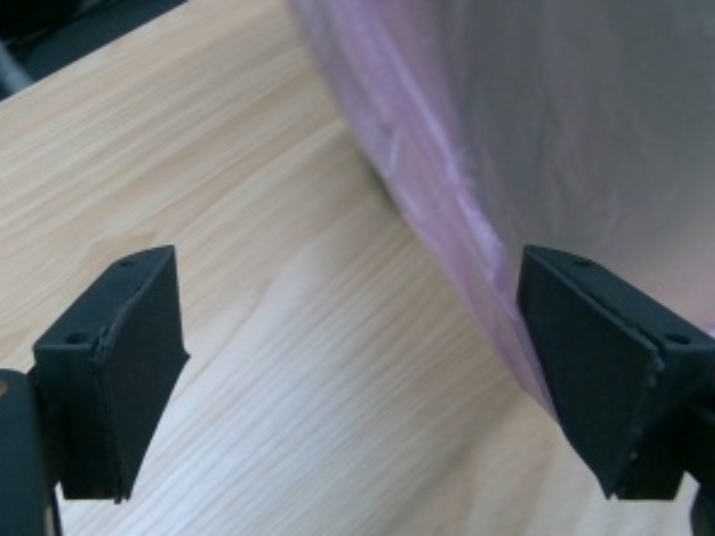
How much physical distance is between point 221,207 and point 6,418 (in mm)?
186

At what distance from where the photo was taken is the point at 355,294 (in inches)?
8.07

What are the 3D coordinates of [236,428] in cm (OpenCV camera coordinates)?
(-4.2, 5.4, 17.5)

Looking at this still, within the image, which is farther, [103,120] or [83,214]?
[103,120]

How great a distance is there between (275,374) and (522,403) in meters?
0.08

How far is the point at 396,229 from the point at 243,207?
7.1 cm

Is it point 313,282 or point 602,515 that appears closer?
point 602,515

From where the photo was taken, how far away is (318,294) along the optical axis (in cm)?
20.6

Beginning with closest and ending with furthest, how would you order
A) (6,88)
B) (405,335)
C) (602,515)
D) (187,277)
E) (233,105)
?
(602,515)
(405,335)
(187,277)
(233,105)
(6,88)

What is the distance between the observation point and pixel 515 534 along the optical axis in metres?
0.15

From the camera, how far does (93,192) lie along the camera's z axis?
0.25 meters

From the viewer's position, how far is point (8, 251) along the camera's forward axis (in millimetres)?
233

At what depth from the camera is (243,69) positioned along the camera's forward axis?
0.31 meters

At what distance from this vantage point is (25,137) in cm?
28.8

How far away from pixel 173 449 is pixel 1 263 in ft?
0.44

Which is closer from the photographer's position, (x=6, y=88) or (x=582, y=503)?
(x=582, y=503)

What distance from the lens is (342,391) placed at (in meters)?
0.18

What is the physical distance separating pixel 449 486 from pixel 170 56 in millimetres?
298

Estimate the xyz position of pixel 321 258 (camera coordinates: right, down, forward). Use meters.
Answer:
(-0.016, -0.004, 0.217)

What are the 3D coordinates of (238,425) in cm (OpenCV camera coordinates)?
(-4.1, 5.4, 17.5)

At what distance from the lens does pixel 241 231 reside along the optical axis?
22.9 centimetres

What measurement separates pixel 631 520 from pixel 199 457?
0.13m

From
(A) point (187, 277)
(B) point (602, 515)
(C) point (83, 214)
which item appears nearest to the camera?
(B) point (602, 515)
